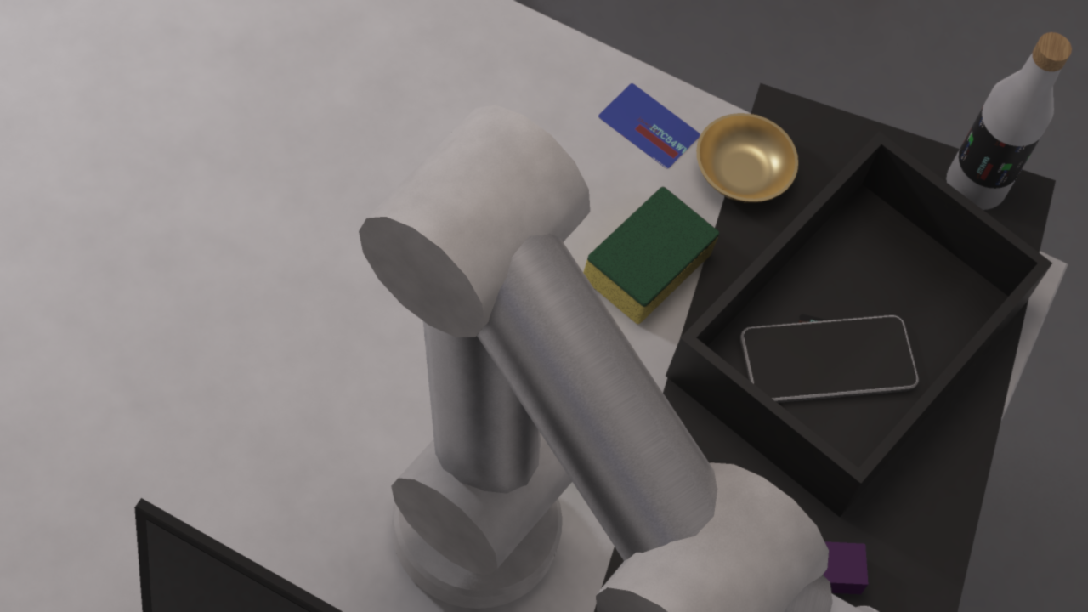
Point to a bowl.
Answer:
(746, 157)

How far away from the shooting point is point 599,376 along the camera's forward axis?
4.934 feet

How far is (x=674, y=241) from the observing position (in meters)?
2.06

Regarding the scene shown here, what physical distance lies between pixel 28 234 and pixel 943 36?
1701mm

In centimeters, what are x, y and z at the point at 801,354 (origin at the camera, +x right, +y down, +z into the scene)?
(23.3, 4.4, 205.8)

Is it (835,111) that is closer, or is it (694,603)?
(694,603)

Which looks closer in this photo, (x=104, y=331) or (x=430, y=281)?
(x=430, y=281)

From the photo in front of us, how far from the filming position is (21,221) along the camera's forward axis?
203.3cm

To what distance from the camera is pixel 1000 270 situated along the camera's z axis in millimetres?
2108

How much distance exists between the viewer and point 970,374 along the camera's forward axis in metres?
2.08

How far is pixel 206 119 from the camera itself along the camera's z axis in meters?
2.11

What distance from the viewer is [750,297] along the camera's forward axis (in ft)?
6.80

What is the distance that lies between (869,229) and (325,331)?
0.52 metres

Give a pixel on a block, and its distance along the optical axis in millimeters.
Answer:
(847, 568), 1950 millimeters

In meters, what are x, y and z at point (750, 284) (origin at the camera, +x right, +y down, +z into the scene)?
(0.184, -0.019, 2.024)

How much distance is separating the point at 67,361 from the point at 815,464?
655mm

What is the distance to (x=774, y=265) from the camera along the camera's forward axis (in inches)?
81.33

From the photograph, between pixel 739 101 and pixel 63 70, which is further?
pixel 739 101

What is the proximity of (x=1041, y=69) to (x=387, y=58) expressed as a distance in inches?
24.08
